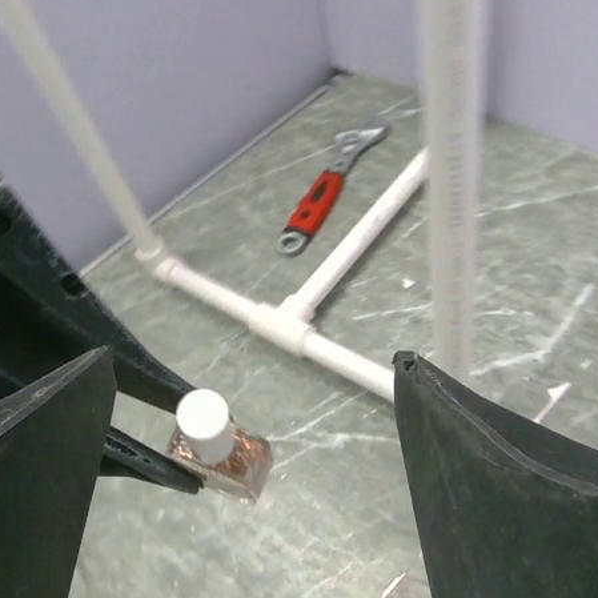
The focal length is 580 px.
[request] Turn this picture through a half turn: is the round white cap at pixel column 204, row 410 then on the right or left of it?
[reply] right
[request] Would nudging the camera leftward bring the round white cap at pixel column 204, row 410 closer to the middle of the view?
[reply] yes
